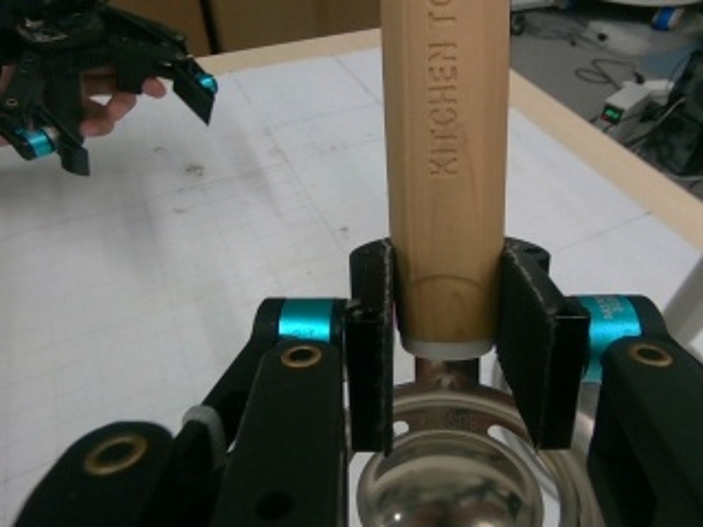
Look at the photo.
What is the distance between the camera and the ladle at (447, 143)?
A. 3 centimetres B. 9 centimetres C. 5 centimetres D. 6 centimetres
B.
i need the depth for pixel (18, 295)
A. 218 centimetres B. 35 centimetres C. 118 centimetres D. 64 centimetres
B.
In this image, is pixel (477, 286) over 5 centimetres away from the camera?
A. Yes B. No
A.
Tell me the distance between the camera and pixel (335, 490).
A. 3 centimetres B. 5 centimetres
B.
What's the depth to pixel (214, 64)?
A. 26 centimetres B. 62 centimetres C. 40 centimetres
B.
Does pixel (653, 31) lie beyond 90 centimetres of the camera?
A. No B. Yes
B.
Compute the depth of pixel (420, 183) in camera coordinates.
A. 9 centimetres B. 7 centimetres
A.
